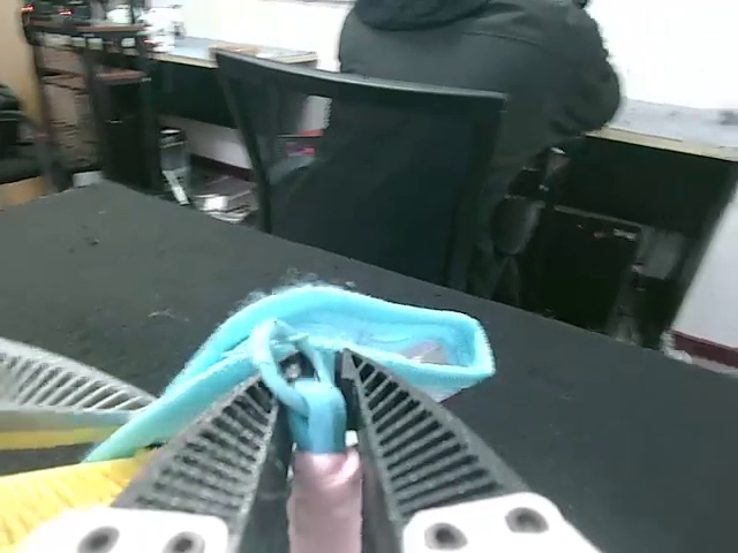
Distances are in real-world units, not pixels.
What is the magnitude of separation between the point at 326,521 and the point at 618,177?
1.406 m

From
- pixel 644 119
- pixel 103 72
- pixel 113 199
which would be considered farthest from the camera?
pixel 103 72

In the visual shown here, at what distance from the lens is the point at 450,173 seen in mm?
685

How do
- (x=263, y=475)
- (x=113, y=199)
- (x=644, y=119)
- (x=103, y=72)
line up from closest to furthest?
(x=263, y=475), (x=113, y=199), (x=644, y=119), (x=103, y=72)

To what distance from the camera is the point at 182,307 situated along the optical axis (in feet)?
1.506

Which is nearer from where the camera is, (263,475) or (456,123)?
(263,475)

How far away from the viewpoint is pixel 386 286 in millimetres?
493

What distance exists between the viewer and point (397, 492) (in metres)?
0.090

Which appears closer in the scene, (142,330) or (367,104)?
(142,330)

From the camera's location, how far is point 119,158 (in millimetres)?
1897

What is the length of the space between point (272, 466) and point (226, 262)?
443 millimetres

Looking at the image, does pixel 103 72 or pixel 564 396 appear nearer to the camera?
pixel 564 396

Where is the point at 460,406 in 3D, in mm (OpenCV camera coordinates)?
(70, 94, 369)

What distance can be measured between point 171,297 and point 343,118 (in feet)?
1.174

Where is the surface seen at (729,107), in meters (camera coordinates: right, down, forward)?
(0.941, -0.424, 1.337)

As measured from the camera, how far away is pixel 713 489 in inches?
12.49

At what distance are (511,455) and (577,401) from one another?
0.251 ft

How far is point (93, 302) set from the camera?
1.516 feet

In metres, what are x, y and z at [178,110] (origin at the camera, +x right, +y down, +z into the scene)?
(-0.724, -0.644, 2.071)

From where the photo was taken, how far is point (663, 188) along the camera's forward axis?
130.3 centimetres

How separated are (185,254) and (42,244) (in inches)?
5.93

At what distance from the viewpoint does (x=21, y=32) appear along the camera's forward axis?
5.723ft

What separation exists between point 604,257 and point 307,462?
1440mm
